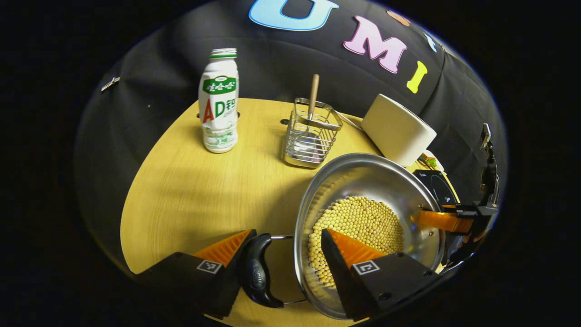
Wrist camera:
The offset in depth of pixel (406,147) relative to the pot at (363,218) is 0.097 m.
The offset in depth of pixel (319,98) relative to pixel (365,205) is 0.356 m.
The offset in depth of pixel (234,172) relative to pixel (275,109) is -0.193 m.
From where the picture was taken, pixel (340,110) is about 0.638 m away.
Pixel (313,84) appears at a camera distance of 0.237 m.
